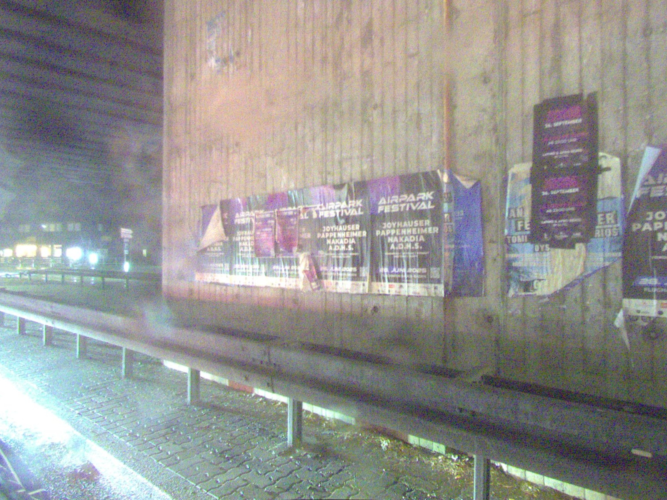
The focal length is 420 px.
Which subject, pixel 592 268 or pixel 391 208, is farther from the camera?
pixel 391 208

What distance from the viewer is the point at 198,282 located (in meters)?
4.52

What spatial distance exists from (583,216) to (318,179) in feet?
6.32

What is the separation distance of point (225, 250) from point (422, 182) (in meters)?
2.22

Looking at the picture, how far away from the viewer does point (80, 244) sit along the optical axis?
2220 inches

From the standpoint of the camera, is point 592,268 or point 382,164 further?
point 382,164

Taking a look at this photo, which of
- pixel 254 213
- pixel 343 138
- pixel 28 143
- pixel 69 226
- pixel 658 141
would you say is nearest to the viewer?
pixel 658 141

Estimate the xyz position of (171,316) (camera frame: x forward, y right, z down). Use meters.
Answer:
(9.33, -3.64, 1.45)

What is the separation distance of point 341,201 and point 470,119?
1108 millimetres

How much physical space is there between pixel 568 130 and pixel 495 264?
83cm

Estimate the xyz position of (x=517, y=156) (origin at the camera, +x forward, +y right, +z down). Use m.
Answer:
(2.47, 1.09, -0.54)

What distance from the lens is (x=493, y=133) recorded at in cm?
261

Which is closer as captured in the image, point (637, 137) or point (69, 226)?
point (637, 137)

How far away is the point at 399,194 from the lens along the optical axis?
296 centimetres

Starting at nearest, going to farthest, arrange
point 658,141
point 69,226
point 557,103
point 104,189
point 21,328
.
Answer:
1. point 658,141
2. point 557,103
3. point 21,328
4. point 104,189
5. point 69,226

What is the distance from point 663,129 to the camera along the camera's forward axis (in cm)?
204

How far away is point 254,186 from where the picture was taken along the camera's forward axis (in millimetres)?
3962

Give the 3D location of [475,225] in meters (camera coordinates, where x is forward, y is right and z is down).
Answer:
(2.70, 0.92, -0.16)

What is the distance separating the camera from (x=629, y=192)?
2135 mm

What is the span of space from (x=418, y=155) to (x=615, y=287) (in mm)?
1391

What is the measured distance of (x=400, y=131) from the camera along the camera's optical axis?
2.99 m

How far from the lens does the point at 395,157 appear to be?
2977 millimetres

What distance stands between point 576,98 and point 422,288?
4.56 feet
